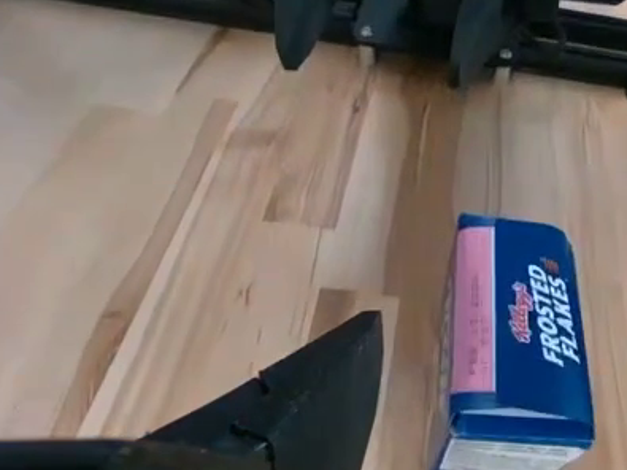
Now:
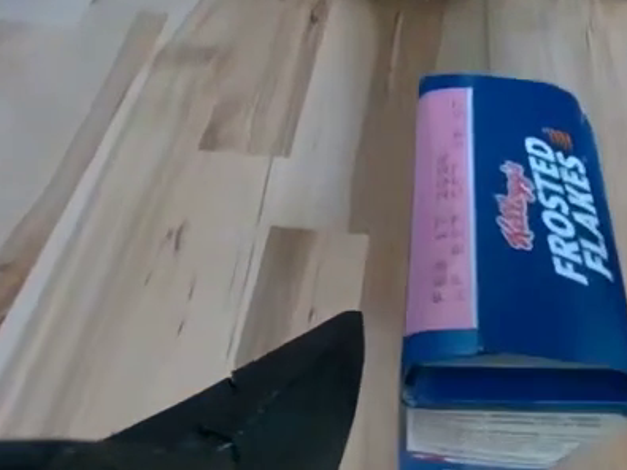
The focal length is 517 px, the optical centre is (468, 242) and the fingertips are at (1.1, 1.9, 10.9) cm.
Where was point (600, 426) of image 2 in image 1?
[568, 455]
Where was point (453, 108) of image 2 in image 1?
[481, 243]
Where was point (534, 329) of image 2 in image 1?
[529, 393]
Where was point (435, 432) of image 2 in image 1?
[462, 455]
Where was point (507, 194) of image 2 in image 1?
[515, 305]
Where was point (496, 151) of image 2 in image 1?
[509, 274]
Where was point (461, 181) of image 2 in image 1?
[486, 295]
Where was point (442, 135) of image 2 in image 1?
[474, 262]
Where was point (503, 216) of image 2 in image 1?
[513, 320]
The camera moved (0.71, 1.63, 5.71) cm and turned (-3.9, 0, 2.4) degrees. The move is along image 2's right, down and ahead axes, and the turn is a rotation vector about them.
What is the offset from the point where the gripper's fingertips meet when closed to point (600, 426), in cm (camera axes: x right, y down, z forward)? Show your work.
Same point in image 1: (568, 455)
Lens distortion: small
With the camera's turn undone = (568, 455) rotated by (3.9, 0, -2.4) degrees = (573, 411)
Parallax in x = 573 - 600 = -27 px
Pixels from centre = 573 - 468 = 105 px
Depth = (focal length · move right - pixels from centre · move ahead) / parallax = (517 · 0.71 - 105 · 5.71) / (-27) = (367.07 - 599.55) / (-27) = -232.48 / (-27) = 8.6 cm
Right of the camera = (x - centre x) · depth / focal length = (600 - 468) · 8.6 / 517 = 2.2 cm
Down from the camera = (y - centre y) · depth / focal length = (426 - 242) · 8.6 / 517 = 3.1 cm
From the fingertips = (right, down, depth) - fingertips = (2.2, 3.1, 8.6) - (1.1, 1.9, 10.9) = (1.1, 1.2, -2.3) cm
Would the fingertips close on that exact spot? maybe
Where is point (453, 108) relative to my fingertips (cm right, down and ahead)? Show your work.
Same point in image 1: (481, 243)
Lens distortion: small
With the camera's turn undone = (481, 243) rotated by (3.9, 0, -2.4) degrees = (480, 207)
Parallax in y = 207 - 108 = 99 px
Pixels from centre = 207 - 242 = -35 px
Depth = (focal length · move down - pixels from centre · move ahead) / parallax = (517 · 1.63 - (-35) · 5.71) / 99 = (842.71 - (-199.85)) / 99 = 1042.56 / 99 = 10.5 cm
Right of the camera = (x - centre x) · depth / focal length = (453 - 468) · 10.5 / 517 = -0.3 cm
Down from the camera = (y - centre y) · depth / focal length = (108 - 242) · 10.5 / 517 = -2.7 cm
From the fingertips = (right, down, depth) - fingertips = (-0.3, -2.7, 10.5) - (1.1, 1.9, 10.9) = (-1.4, -4.6, -0.4) cm
Would the fingertips close on that exact spot? no
